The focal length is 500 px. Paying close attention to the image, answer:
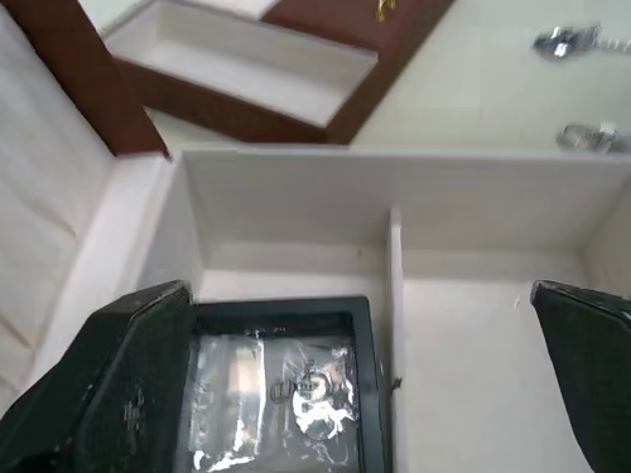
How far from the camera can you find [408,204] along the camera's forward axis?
193mm

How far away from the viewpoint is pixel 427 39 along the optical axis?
0.317 meters

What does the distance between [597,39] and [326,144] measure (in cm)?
19.8

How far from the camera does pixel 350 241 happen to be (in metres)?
0.209

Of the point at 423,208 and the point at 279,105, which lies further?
the point at 279,105

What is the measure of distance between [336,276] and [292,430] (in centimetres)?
6.5

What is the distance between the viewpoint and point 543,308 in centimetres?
9.6

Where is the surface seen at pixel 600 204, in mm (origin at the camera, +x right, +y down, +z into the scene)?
(104, -12, 181)

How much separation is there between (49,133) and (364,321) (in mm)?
123

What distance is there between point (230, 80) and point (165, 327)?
0.235 metres

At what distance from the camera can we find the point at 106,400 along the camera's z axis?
6.2 cm

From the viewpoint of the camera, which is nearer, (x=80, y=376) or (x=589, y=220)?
(x=80, y=376)

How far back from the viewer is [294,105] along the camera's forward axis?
10.91 inches

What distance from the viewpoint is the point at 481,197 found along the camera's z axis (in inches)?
7.32

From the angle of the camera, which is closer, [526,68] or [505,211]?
[505,211]

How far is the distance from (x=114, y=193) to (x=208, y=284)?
52 mm

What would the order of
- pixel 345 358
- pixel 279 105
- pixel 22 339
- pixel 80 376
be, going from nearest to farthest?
pixel 80 376 → pixel 22 339 → pixel 345 358 → pixel 279 105

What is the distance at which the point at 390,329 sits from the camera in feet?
0.564

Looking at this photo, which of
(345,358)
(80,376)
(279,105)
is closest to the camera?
(80,376)

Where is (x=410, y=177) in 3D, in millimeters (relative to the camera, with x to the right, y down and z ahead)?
(35, -22, 184)

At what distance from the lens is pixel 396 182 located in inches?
7.33

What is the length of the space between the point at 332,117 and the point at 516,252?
4.06 inches

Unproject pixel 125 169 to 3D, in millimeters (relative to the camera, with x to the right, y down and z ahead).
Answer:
(-73, -26, 191)
